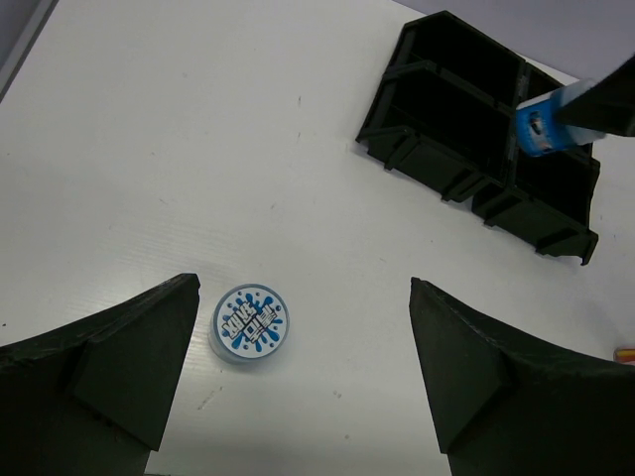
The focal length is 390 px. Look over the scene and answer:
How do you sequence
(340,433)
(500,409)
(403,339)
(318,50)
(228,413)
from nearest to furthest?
1. (500,409)
2. (228,413)
3. (340,433)
4. (403,339)
5. (318,50)

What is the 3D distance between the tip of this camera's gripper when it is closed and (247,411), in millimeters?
263

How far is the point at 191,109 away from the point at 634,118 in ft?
1.420

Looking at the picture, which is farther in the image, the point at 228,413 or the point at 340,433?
the point at 340,433

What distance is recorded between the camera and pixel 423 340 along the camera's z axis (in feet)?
0.419

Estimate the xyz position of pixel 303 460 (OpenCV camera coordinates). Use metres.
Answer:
(-0.014, 0.206, 0.363)

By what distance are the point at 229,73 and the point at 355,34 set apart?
21.7 cm

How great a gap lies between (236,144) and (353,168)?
0.483 feet

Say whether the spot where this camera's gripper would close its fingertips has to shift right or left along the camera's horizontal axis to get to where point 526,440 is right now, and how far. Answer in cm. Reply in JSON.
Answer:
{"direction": "right", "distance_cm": 4.2}

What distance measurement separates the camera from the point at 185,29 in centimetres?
48.7

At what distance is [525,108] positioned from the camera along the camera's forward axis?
405 mm

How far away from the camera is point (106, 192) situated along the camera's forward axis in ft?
1.278

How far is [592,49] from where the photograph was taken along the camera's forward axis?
0.673m

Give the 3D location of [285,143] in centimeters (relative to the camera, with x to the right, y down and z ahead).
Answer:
(-3.9, -12.0, 47.5)

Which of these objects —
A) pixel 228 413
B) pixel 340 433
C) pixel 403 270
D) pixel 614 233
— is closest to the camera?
pixel 228 413

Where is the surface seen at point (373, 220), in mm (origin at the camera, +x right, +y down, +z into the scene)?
(68, -26, 477)

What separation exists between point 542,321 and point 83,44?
65.2 centimetres

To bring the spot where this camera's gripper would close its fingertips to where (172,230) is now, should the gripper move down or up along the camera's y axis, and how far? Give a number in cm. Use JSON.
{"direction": "up", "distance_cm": 2.8}

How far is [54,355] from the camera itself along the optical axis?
7.1cm

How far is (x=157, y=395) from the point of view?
4.48 inches

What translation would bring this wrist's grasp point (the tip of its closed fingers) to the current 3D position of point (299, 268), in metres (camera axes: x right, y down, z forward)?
(-0.014, 0.012, 0.277)

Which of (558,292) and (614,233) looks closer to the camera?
(558,292)

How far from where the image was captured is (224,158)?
443mm

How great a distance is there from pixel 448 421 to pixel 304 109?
0.458 m

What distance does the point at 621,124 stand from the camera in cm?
32.8

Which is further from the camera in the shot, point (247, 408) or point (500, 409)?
point (247, 408)

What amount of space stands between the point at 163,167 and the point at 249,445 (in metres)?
0.293
